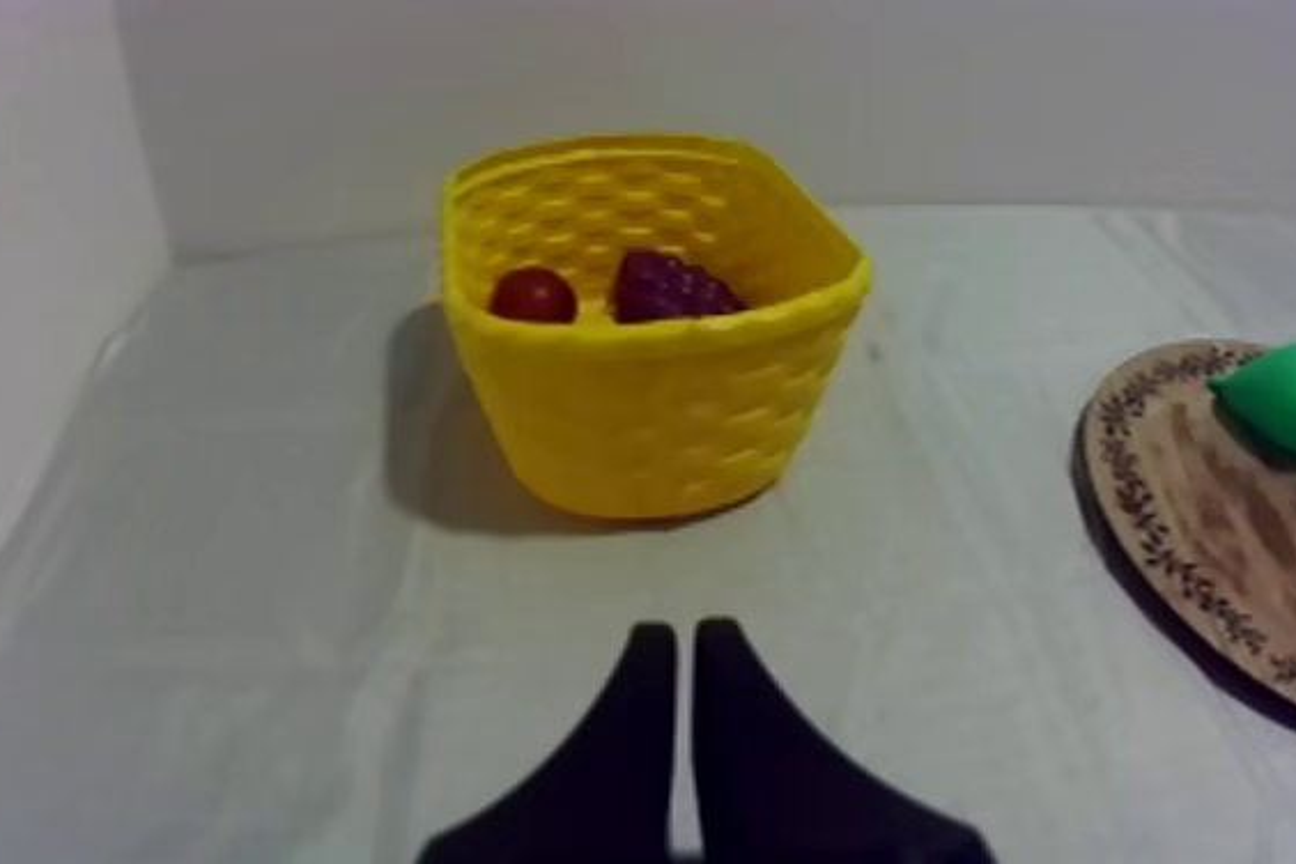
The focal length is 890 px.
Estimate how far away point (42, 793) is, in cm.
28.4
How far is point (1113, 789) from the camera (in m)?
0.272
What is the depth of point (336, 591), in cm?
37.7
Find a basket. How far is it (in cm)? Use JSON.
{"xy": [649, 394], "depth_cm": 34.6}
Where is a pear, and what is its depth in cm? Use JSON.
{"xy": [1287, 396], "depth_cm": 39.9}
